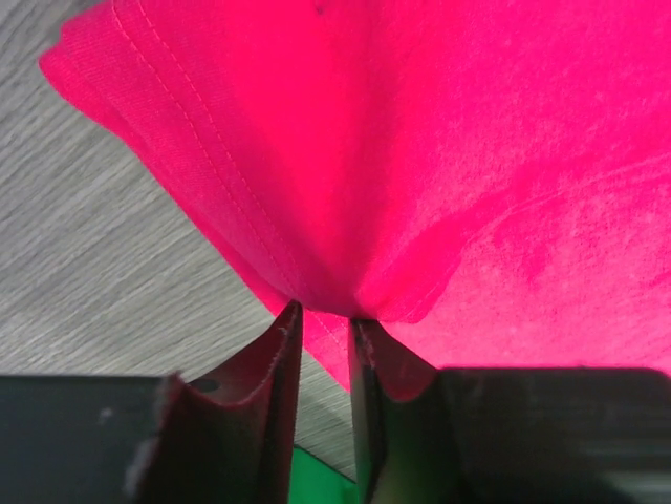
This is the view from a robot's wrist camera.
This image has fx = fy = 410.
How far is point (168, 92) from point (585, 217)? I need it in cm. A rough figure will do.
13
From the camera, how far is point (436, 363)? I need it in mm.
183
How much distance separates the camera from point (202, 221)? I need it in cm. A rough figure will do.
13
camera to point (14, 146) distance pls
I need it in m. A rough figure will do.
0.11
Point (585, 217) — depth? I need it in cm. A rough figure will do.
14
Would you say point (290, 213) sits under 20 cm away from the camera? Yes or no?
Yes
